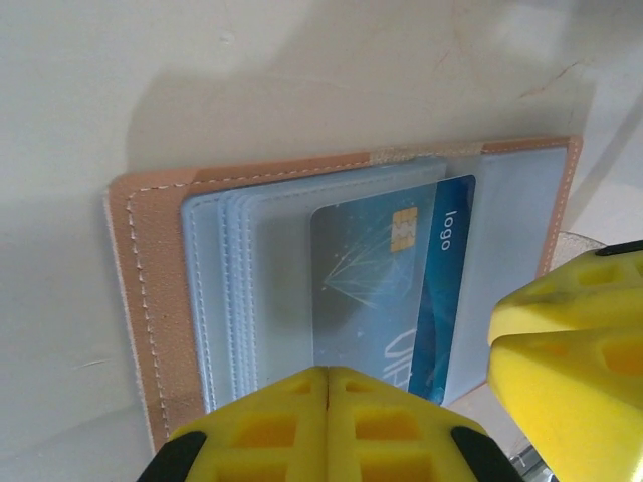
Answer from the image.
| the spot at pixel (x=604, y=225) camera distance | 20.1 centimetres. |
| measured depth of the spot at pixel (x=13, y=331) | 7.1 centimetres. |
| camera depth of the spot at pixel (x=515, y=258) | 14.6 centimetres. |
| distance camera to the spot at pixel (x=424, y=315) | 11.7 centimetres. |
